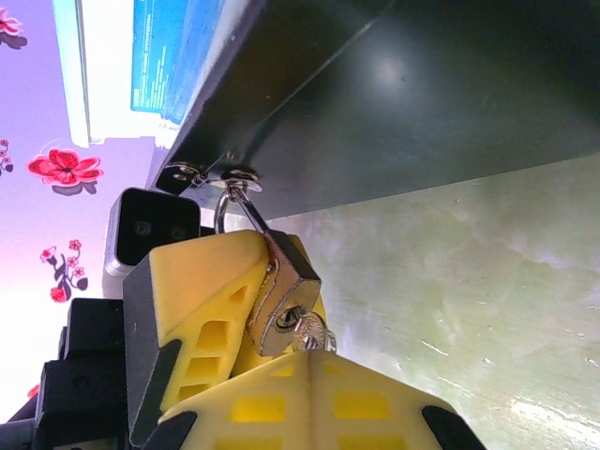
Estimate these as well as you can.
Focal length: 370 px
Q: How far into the scene is the surface at (45, 314), counting from the camera?
[1] 65.2 cm [2] 41.4 cm
A: 1
Q: Depth reading at the surface at (188, 335)?
[1] 10.1 cm [2] 6.7 cm [3] 15.3 cm
A: 1
Q: How far does the camera sit from the padlock seen at (283, 286)?
[1] 10.3 cm [2] 5.1 cm
A: 1
Q: The surface at (480, 267) is how far from the camera?
[1] 14.6 cm [2] 9.6 cm
A: 1
Q: Distance from camera: which is greater, the surface at (342, 268) or the surface at (128, 339)?
[1] the surface at (342, 268) [2] the surface at (128, 339)
A: 1
